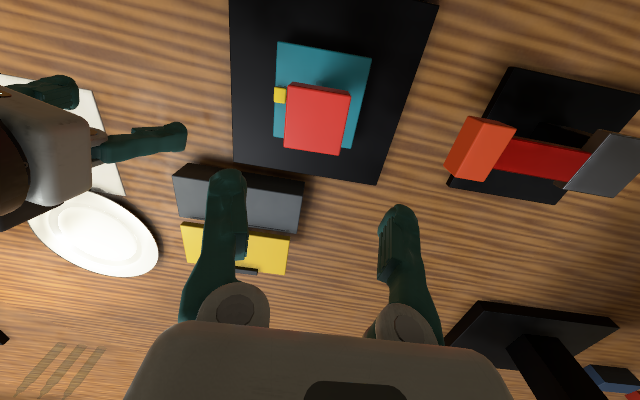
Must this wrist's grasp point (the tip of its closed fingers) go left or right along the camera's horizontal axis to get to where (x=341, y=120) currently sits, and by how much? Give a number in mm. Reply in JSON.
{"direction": "right", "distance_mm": 20}

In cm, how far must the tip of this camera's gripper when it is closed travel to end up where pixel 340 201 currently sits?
30.1

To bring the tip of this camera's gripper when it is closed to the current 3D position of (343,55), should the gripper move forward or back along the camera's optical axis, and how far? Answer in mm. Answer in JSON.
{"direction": "forward", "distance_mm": 139}

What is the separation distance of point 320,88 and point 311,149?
0.05 meters

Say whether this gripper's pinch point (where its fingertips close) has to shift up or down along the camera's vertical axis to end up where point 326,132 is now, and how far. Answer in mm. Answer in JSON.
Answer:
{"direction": "up", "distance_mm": 60}

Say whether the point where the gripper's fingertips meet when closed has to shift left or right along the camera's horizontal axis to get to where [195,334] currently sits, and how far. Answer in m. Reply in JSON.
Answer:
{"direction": "left", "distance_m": 0.021}

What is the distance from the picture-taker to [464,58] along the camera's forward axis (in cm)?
29.9

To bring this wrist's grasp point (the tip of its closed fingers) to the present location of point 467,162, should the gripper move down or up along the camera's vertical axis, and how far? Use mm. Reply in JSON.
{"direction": "up", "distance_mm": 40}

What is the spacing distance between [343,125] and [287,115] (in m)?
0.05

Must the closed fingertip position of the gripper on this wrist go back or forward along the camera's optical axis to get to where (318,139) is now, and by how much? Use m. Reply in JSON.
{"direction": "forward", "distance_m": 0.079}

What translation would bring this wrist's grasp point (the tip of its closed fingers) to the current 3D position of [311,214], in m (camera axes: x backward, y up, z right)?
(-0.315, -0.026, -0.015)

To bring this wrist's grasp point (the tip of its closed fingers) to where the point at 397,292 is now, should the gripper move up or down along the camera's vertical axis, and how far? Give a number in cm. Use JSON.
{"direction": "down", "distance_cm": 3.3}

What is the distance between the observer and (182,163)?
0.39m

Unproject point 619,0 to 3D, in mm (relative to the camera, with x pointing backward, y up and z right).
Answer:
(-266, 232, 349)

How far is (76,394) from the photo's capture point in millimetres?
959

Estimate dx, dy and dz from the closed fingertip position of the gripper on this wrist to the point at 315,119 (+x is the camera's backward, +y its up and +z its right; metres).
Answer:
(-0.070, 0.070, -0.002)

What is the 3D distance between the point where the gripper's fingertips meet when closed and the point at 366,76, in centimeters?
21.9

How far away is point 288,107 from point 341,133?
4.9 cm

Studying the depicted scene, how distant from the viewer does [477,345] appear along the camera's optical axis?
2.071 feet

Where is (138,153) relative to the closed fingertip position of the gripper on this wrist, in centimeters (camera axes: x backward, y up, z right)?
(-3.8, 3.5, -12.7)
